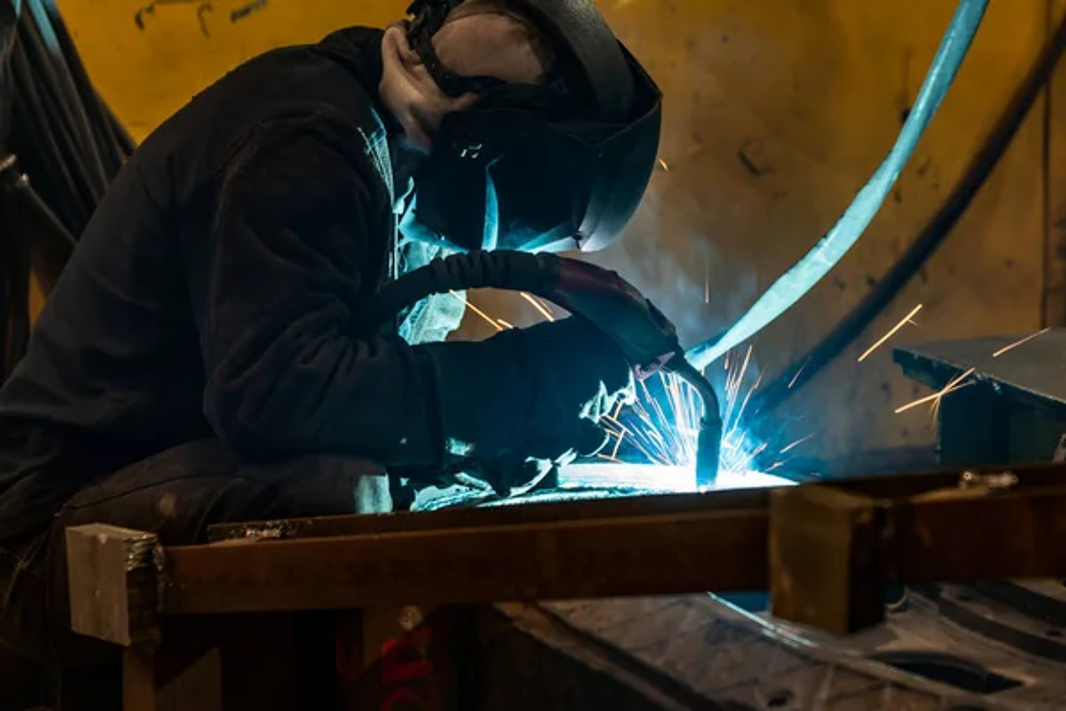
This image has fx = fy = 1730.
0.0087 metres wide hole, the torch nozzle at pixel (706,423) pass or not no
0.036 metres wide hole, the welding torch at pixel (580,301) pass or not no
